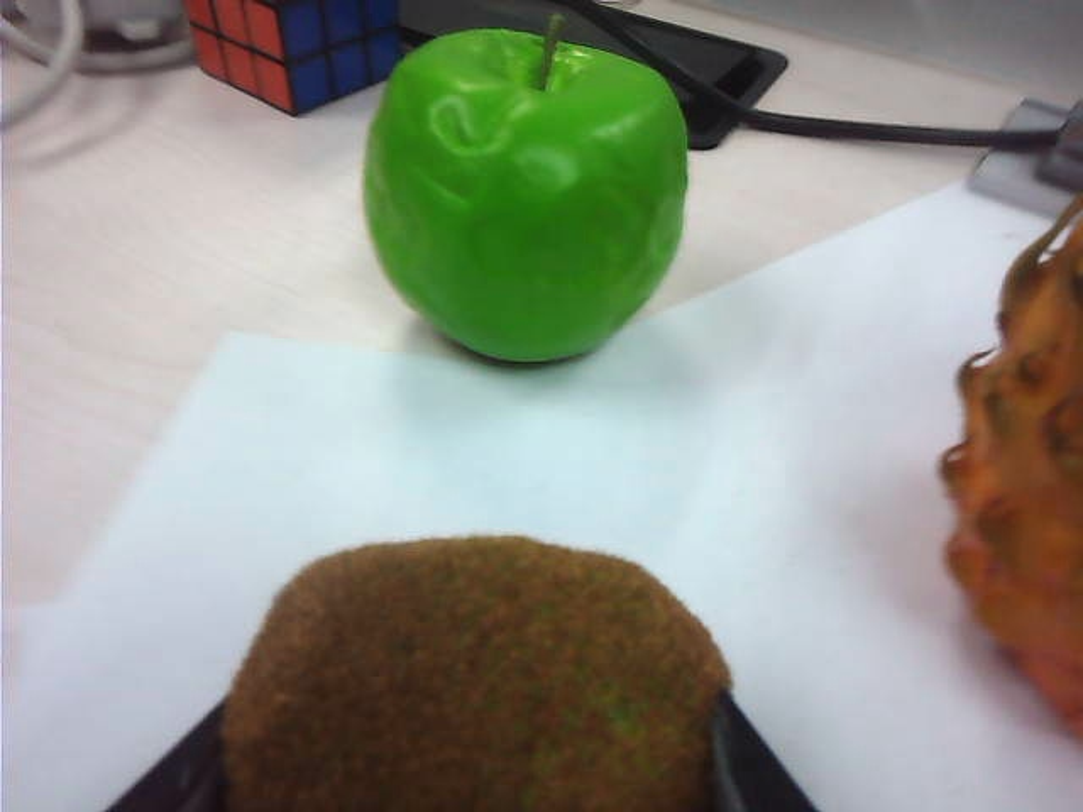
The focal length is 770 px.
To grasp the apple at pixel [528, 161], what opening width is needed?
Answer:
2.9 in
